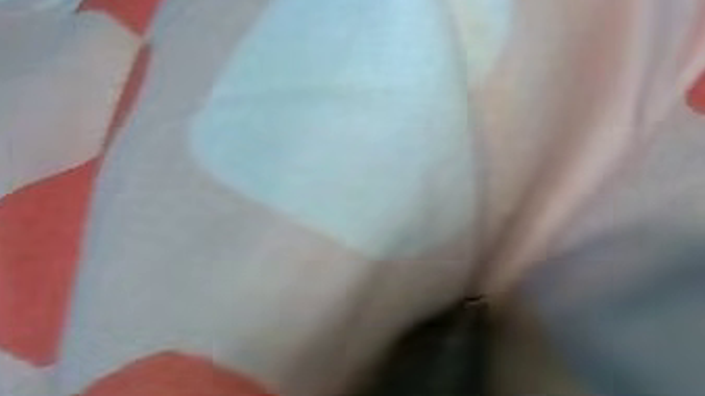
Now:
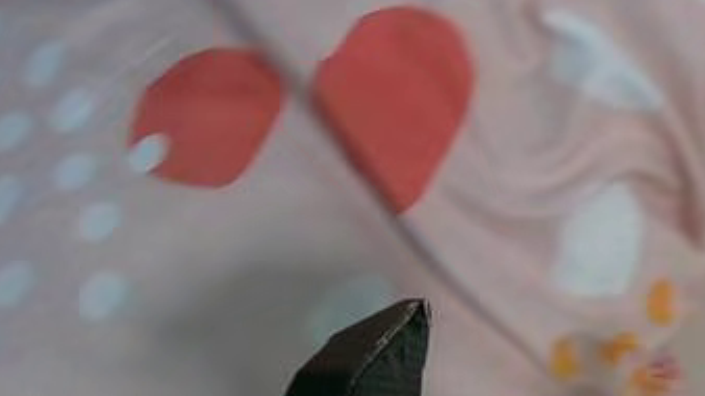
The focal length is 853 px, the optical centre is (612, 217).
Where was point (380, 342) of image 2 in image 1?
on the gripper
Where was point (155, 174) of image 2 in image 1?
out of view
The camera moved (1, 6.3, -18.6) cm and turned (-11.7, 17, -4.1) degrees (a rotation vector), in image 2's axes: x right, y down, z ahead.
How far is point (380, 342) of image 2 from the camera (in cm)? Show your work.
Same point in image 1: it moves with the camera, so can't triangulate
Depth ~ 9.6 cm
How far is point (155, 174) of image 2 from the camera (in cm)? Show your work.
Same point in image 1: out of view, so can't triangulate
Depth ~ 24.7 cm
